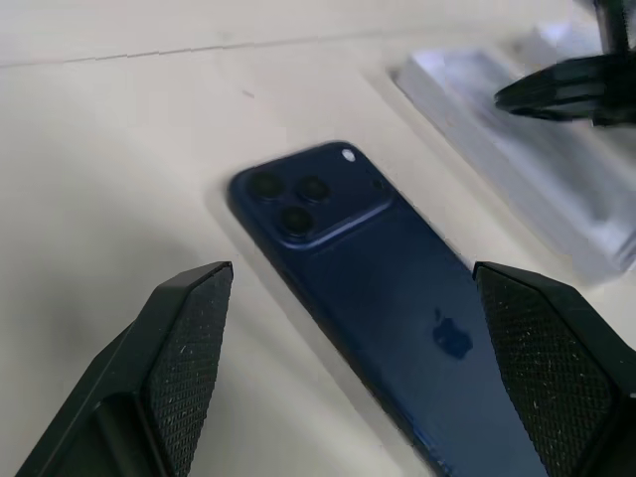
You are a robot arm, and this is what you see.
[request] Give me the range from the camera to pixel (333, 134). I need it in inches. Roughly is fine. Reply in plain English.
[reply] In camera coordinates, pixel (333, 134) has a depth of 8 in.
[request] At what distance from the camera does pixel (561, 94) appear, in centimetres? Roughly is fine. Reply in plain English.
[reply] From the viewpoint of this photo, pixel (561, 94) is 21 cm away.
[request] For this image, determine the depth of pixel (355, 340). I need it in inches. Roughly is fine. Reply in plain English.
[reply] From the lens, pixel (355, 340) is about 5 in away.
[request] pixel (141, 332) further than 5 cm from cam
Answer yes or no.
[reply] Yes
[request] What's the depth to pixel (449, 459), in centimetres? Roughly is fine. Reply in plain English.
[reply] Pixel (449, 459) lies at roughly 12 cm from the camera.
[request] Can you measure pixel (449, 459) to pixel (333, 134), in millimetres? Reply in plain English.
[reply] Straight-line distance, pixel (449, 459) to pixel (333, 134): 154 mm.
